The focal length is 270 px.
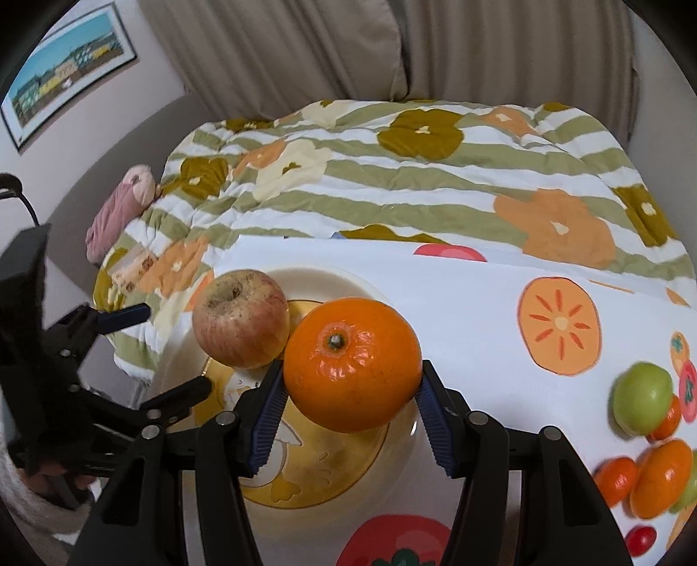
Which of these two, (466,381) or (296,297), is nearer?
(466,381)

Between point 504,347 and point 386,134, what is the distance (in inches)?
29.30

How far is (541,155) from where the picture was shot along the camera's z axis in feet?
1.512

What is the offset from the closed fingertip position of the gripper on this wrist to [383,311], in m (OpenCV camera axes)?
(0.012, -0.031, -0.030)

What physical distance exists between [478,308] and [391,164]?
56.2cm

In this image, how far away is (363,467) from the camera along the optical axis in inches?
5.47

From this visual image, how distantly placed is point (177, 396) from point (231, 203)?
2.429ft

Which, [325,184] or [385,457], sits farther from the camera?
[325,184]

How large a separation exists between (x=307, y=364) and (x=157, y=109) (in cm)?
150.7

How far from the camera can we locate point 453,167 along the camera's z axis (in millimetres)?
560

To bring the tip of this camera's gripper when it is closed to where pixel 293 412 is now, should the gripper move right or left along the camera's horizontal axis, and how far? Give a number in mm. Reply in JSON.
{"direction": "left", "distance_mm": 40}

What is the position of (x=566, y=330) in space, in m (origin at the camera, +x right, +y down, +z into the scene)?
(0.166, 0.025, 0.153)

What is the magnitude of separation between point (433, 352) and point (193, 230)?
0.808 metres

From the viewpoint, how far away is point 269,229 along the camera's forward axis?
0.614 metres

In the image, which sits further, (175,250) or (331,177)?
(175,250)

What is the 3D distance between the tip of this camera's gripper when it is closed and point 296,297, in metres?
0.103

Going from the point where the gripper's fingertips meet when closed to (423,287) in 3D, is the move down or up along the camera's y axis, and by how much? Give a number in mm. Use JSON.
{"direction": "up", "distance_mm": 45}

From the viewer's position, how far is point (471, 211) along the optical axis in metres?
0.462

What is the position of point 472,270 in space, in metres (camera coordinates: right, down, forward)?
(0.103, -0.022, 0.205)

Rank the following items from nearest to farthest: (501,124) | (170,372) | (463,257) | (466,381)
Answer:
(466,381) < (170,372) < (463,257) < (501,124)

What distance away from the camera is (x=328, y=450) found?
0.151 metres

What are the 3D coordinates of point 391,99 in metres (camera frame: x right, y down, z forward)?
(0.168, -0.779, 0.830)

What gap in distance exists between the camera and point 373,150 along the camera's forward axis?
66.8cm

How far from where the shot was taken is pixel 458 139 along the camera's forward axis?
21.97 inches

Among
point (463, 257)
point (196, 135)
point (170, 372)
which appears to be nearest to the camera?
point (170, 372)

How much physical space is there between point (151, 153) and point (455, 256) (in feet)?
4.246

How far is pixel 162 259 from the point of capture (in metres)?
0.656
